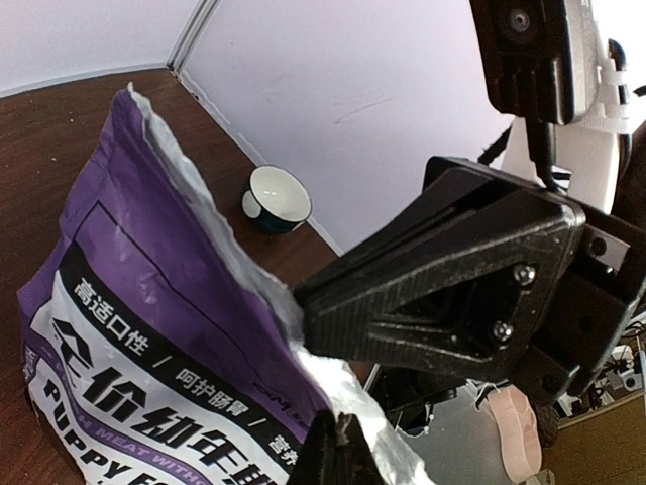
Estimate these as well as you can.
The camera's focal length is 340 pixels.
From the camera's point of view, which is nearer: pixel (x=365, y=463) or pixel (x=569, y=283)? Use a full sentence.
Out of pixel (x=365, y=463) and pixel (x=569, y=283), closest to the camera is pixel (x=365, y=463).
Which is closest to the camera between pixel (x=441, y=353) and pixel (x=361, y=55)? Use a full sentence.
Of pixel (x=441, y=353) and pixel (x=361, y=55), the lower depth value goes to pixel (x=441, y=353).
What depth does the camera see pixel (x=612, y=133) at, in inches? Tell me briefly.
In camera coordinates, pixel (x=612, y=133) has a depth of 3.3 inches.
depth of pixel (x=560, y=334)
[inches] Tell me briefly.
The range from the camera to pixel (x=560, y=334) is 3.8 inches.
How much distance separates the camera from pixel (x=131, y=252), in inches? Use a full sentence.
From the look of it, pixel (x=131, y=252) is 3.5 inches from the camera.
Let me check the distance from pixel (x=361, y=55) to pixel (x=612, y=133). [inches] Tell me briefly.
Going straight from pixel (x=361, y=55) to pixel (x=612, y=133) covers 20.2 inches.
